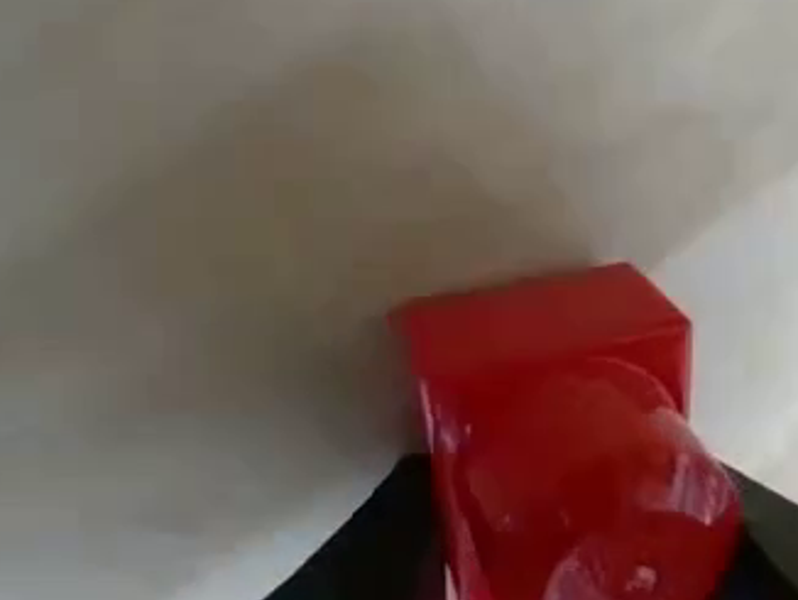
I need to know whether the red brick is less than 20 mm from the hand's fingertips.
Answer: Nope
